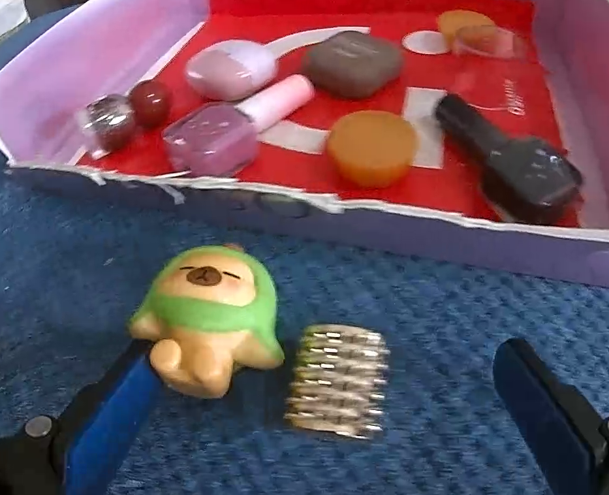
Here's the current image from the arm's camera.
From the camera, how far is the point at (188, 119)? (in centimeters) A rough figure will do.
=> 17 centimeters
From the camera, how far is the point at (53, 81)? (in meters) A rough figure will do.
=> 0.19 meters
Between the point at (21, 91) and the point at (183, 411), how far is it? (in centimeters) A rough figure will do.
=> 19 centimeters
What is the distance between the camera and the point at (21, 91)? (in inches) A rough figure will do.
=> 7 inches
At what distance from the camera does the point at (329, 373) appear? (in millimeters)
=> 102 millimeters
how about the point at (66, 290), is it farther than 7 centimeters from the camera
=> yes
